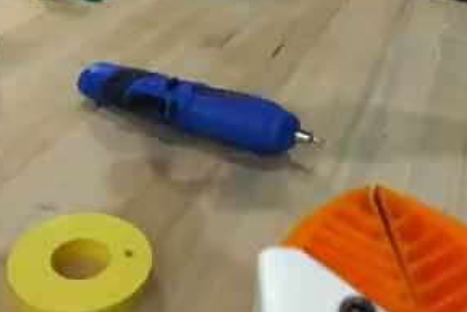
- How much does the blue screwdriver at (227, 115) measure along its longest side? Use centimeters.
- 22 centimeters
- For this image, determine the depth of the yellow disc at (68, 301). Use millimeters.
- 339 millimeters
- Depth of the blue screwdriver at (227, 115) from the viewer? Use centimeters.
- 49 centimeters
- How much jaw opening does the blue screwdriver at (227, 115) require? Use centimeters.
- 4 centimeters
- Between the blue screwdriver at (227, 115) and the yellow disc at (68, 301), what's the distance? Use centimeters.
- 21 centimeters
